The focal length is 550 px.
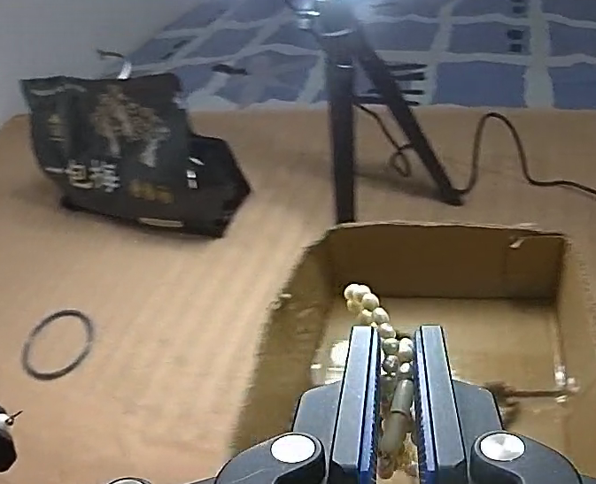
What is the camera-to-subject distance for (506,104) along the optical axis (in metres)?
0.557

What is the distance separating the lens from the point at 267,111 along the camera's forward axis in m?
0.634

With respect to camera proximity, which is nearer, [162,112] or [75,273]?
[162,112]

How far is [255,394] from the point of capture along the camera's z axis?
0.277m

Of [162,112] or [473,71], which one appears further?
[473,71]

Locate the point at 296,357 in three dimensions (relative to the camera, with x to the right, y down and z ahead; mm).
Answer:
(-2, 70, 324)

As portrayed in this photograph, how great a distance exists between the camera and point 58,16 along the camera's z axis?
0.812 metres

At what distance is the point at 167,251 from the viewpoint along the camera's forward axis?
18.80 inches

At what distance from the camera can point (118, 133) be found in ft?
1.529

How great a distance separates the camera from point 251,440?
0.264 meters

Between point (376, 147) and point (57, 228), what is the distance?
348mm

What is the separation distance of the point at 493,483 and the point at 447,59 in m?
0.684

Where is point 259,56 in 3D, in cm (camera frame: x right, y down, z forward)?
(-6.3, -27.7, 78.7)

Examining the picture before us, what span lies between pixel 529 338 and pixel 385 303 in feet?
0.331

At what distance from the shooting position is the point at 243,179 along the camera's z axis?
0.498m

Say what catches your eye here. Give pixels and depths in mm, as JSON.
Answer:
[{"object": "box", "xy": [443, 260], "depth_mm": 345}]

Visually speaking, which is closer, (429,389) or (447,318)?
(429,389)

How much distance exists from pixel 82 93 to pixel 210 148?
0.453ft
